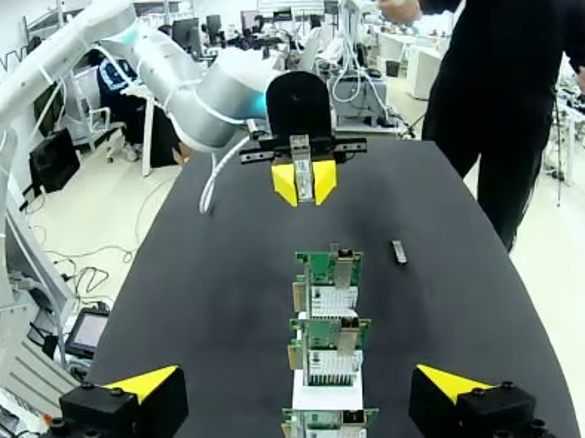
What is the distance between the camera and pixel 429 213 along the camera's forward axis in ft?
1.849

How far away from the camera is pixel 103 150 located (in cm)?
306.7

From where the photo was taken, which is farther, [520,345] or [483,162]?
[483,162]

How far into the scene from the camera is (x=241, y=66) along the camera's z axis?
44.2 cm

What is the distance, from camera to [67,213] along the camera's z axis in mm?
2152

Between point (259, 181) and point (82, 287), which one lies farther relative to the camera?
point (82, 287)

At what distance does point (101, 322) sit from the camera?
0.874m

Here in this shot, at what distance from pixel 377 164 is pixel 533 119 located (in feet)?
1.749

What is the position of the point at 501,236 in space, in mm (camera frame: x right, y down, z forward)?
(757, 41, 965)

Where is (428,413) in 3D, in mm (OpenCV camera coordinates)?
(45, 63, 82)

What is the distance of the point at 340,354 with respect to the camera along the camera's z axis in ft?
0.841

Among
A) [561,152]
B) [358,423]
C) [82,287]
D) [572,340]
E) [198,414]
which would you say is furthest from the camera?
[561,152]

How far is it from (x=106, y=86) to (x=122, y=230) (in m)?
1.391

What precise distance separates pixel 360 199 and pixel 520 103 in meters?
0.609

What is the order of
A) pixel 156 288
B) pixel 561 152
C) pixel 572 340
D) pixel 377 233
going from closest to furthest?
pixel 156 288, pixel 377 233, pixel 572 340, pixel 561 152

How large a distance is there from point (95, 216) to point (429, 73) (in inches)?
153.39

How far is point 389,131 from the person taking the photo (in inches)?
101.69

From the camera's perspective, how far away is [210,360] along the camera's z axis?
0.364 meters

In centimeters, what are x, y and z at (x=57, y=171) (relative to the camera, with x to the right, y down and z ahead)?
(-235.0, -56.9, 248.2)

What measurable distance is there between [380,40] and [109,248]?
5.143 metres

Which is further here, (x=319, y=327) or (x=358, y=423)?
(x=319, y=327)

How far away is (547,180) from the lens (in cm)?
211.3

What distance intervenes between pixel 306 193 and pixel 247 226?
1.049 ft
